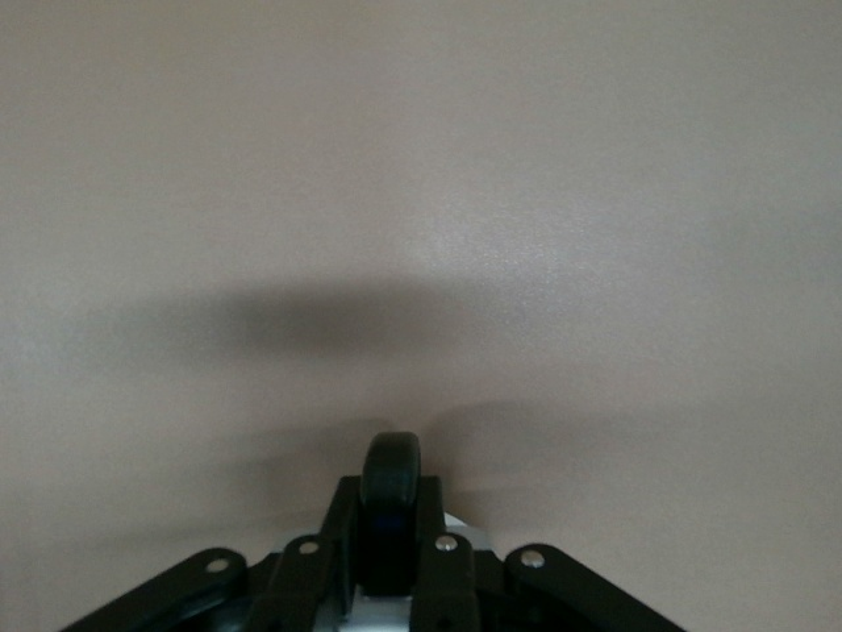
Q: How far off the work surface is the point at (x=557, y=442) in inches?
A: 0.0 inches
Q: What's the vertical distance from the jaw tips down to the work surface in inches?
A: 1.7 inches
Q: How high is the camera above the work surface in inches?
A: 8.0 inches
